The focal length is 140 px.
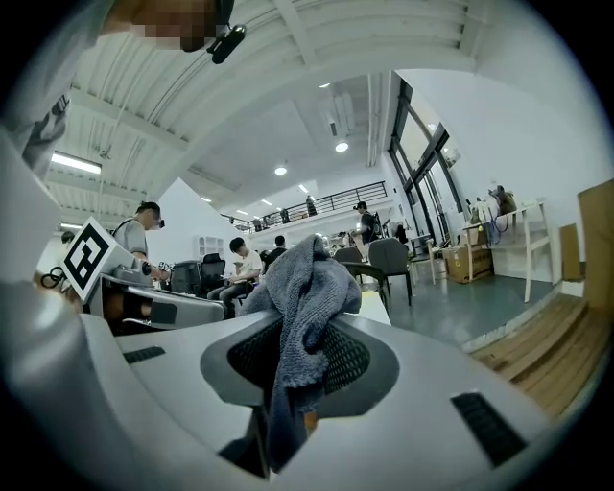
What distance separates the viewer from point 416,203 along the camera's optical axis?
154.31 inches

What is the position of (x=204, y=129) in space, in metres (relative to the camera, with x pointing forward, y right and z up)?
(1.299, -1.234, 1.374)

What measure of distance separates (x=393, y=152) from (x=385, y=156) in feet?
1.219

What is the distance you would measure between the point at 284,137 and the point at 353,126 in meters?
2.559

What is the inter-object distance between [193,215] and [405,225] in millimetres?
6740

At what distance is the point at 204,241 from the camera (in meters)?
3.652

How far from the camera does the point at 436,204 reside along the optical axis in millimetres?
2850

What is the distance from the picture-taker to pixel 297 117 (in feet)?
12.435

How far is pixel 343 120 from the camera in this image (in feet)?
13.254

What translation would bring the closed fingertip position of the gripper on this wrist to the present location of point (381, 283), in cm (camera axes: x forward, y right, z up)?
(94.8, 61.9, -28.5)

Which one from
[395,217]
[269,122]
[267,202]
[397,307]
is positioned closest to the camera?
[397,307]

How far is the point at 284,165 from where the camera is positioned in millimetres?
5883

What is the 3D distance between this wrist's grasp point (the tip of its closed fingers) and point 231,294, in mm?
1767

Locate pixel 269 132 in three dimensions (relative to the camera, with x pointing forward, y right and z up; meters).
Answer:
(4.172, -1.221, 3.700)

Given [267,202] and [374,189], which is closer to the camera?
[374,189]

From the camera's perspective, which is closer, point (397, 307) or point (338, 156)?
point (397, 307)

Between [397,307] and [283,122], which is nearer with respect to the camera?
[397,307]

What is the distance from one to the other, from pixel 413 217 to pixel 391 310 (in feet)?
14.285

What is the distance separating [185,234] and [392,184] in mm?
6956

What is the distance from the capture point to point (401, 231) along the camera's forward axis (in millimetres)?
4635

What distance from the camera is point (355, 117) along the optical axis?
393.5 centimetres

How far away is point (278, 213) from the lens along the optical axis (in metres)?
6.921

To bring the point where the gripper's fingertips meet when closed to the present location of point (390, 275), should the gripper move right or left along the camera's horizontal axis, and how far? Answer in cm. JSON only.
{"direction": "right", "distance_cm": 98.1}

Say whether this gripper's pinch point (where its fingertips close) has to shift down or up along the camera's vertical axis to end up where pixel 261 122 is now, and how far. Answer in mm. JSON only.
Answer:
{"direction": "up", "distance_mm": 3822}

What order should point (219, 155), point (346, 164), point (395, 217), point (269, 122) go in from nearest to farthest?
1. point (269, 122)
2. point (219, 155)
3. point (395, 217)
4. point (346, 164)

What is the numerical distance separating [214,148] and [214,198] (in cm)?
275.7

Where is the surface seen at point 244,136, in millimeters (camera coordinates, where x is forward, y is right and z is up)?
(4067, -2065, 3560)
